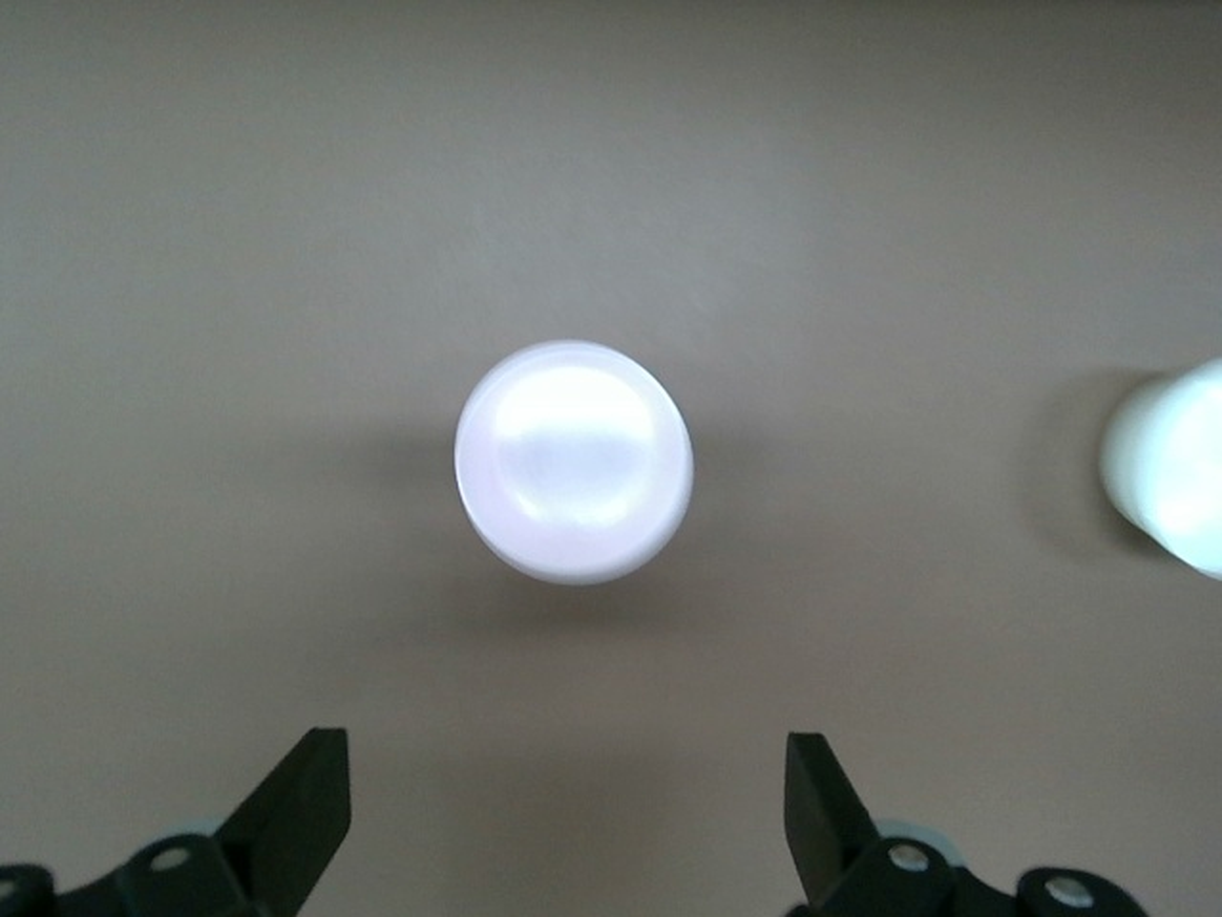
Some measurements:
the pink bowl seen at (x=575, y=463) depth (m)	0.414
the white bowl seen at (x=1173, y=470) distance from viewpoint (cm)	40.1
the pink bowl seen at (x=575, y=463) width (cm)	12.9
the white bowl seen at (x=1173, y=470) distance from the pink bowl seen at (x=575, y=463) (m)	0.327
